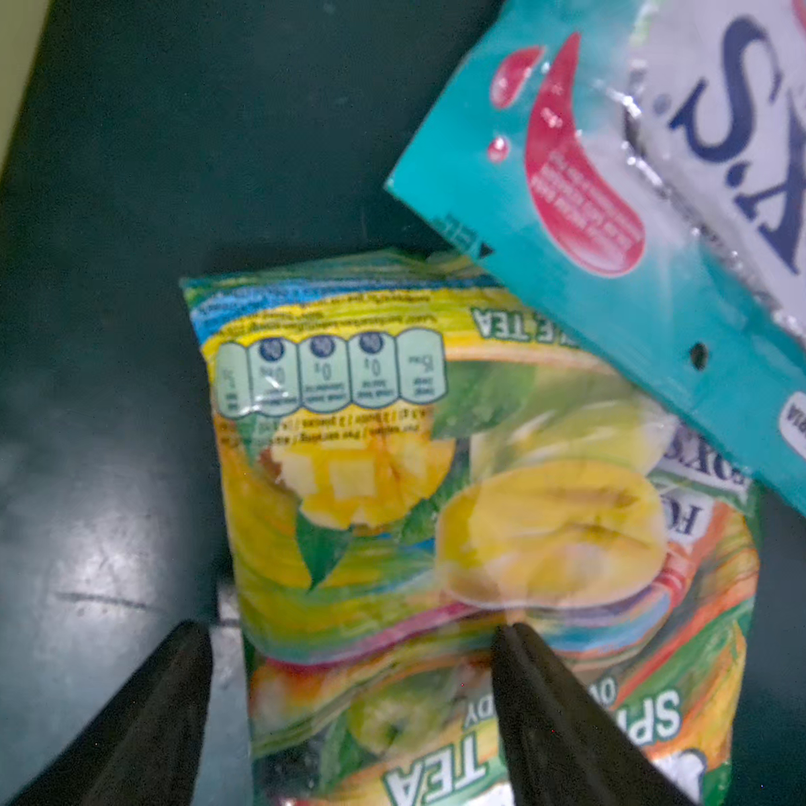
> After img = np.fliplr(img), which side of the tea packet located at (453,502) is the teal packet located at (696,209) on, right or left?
Left.
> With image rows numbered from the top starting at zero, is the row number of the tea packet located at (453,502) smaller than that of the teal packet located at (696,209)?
No.
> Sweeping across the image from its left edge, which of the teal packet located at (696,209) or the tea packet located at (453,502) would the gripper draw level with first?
The tea packet.
